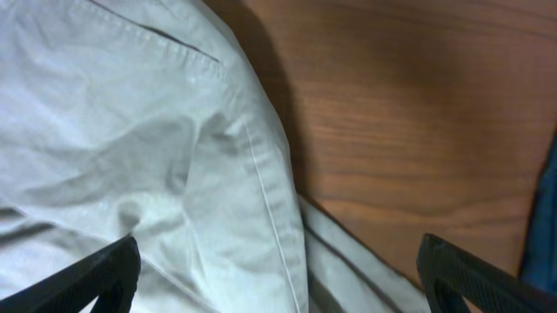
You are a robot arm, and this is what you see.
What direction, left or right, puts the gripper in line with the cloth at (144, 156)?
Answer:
left
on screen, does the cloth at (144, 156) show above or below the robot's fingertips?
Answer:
above
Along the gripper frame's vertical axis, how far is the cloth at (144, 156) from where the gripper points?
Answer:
36 millimeters down
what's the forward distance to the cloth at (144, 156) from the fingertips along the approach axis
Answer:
around 160 millimeters
